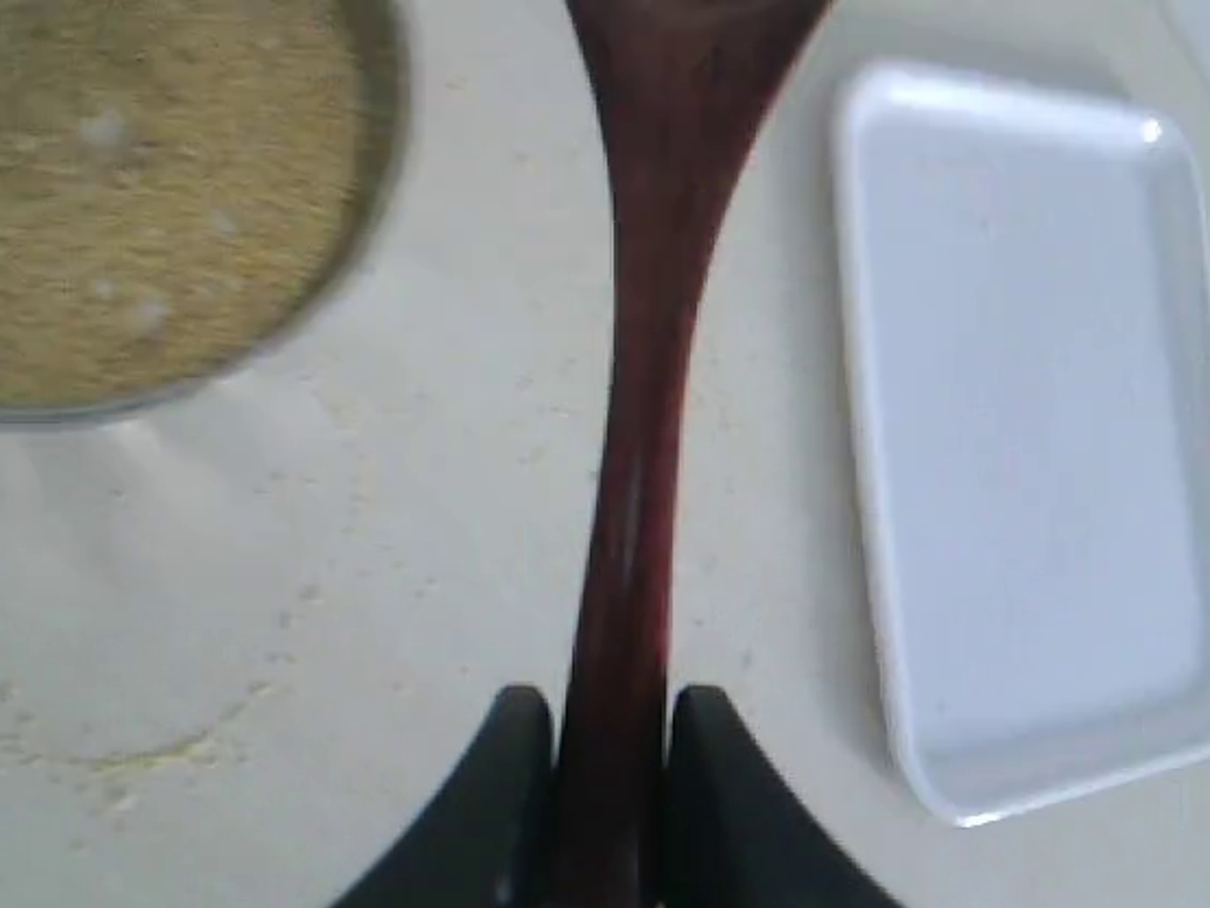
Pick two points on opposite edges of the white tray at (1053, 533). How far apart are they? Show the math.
Physical size ~ 25.5 cm
Opposite edges: (996, 80), (1087, 791)
Apparent size = sqrt((1087 - 996)**2 + (791 - 80)**2) = 717 px
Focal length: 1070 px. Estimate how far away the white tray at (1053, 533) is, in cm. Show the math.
Depth = focal length * physical size / apparent size = 1070 * 25.5 / 717 = 38.1 cm
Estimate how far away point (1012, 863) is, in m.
0.367
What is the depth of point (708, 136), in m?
0.114
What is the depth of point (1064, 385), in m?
0.410
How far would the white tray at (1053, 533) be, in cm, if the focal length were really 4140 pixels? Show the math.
Depth = focal length * physical size / apparent size = 4140 * 25.5 / 717 = 147.2 cm
